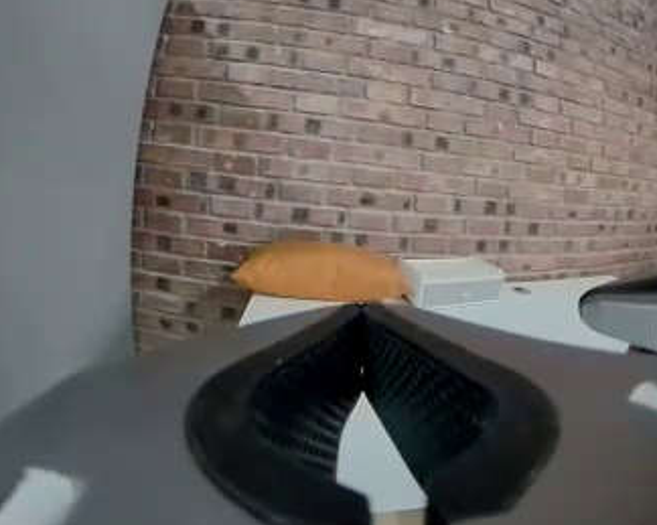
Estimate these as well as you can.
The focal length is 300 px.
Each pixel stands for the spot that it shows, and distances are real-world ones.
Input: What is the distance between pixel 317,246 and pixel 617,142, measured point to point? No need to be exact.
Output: 119 centimetres
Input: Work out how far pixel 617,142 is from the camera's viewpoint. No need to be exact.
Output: 82 centimetres
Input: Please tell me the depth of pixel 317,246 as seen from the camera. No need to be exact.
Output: 71 centimetres
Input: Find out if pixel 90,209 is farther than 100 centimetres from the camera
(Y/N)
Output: N
